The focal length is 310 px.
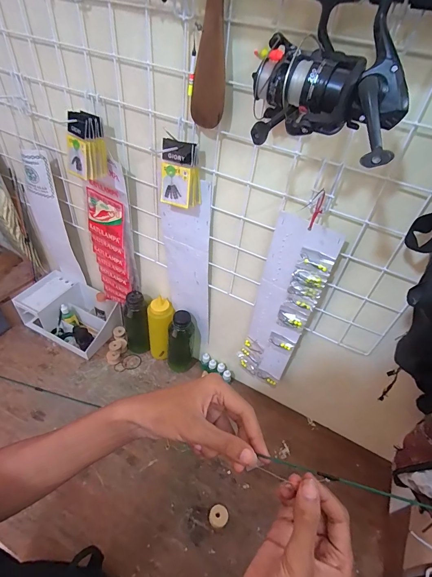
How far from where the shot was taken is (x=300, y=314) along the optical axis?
53.1cm

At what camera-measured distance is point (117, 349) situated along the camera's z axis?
31.32 inches

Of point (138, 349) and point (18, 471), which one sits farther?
point (138, 349)

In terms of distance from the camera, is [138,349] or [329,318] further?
[138,349]

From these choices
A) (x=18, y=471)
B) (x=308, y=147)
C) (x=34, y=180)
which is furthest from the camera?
(x=34, y=180)

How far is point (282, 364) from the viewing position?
64.8 cm

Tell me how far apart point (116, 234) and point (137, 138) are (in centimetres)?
19.2

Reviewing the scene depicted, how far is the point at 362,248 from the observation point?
44.5 cm

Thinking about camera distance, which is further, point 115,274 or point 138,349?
point 138,349

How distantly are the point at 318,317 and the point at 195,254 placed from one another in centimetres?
25.3

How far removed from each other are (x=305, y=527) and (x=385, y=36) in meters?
0.393

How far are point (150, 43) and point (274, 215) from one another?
29.5cm

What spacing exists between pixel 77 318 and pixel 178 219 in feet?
1.517

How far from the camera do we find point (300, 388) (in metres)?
0.702

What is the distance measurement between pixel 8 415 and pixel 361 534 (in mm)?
768

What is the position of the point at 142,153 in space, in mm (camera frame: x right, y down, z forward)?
(-127, -231, 536)

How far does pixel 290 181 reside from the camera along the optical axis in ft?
1.437

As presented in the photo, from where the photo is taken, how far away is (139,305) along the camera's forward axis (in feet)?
2.389

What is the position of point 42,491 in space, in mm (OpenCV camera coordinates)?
(-187, 218, 336)

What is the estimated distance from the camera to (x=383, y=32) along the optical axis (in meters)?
0.238

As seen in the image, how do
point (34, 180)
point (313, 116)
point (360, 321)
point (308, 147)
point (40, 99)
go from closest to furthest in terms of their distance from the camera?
point (313, 116) < point (308, 147) < point (360, 321) < point (40, 99) < point (34, 180)

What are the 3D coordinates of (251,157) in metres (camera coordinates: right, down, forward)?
(0.050, -0.186, 0.445)

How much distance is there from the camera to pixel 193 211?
53.1cm
